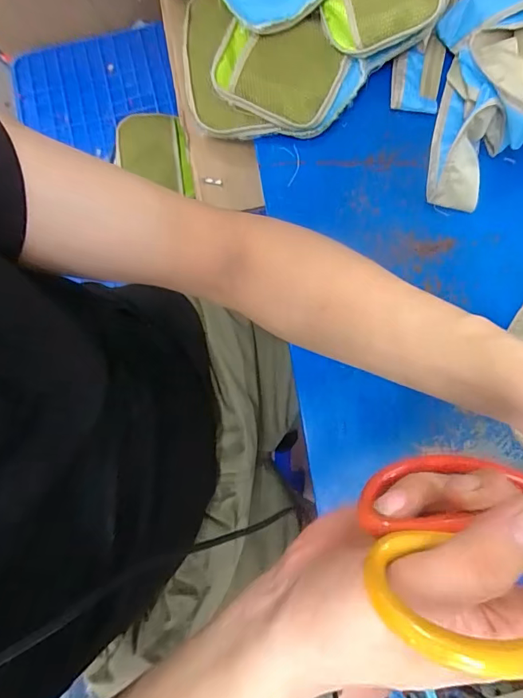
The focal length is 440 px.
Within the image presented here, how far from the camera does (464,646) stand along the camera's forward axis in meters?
0.14

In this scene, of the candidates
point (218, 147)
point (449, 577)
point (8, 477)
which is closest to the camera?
point (449, 577)

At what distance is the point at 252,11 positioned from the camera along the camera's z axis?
0.45 metres

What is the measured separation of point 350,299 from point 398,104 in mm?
337

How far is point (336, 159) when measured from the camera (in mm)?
482

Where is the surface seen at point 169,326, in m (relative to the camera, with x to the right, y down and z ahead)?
(-0.097, -0.030, 0.518)

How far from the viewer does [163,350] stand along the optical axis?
1.680 ft

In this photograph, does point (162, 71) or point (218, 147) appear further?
point (162, 71)

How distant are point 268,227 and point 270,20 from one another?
11.89 inches

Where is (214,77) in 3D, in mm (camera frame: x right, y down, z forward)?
(-52, -312, 483)

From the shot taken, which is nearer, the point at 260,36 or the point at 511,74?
the point at 511,74

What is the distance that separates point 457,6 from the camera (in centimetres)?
41.6

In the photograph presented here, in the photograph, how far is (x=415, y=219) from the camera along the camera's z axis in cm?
46.1

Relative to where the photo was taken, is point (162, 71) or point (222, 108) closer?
point (222, 108)

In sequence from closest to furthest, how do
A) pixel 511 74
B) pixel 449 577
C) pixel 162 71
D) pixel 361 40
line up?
pixel 449 577 < pixel 511 74 < pixel 361 40 < pixel 162 71

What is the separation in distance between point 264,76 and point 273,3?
0.270 feet

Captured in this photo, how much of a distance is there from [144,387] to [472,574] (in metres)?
0.31

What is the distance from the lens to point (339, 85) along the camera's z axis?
18.47 inches

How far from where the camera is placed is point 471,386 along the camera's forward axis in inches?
9.64

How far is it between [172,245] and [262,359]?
273 mm

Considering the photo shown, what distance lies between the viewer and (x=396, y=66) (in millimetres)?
458

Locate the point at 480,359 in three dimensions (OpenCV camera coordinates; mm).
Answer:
(127, 5, 236)

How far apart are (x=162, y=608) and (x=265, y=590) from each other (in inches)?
12.34
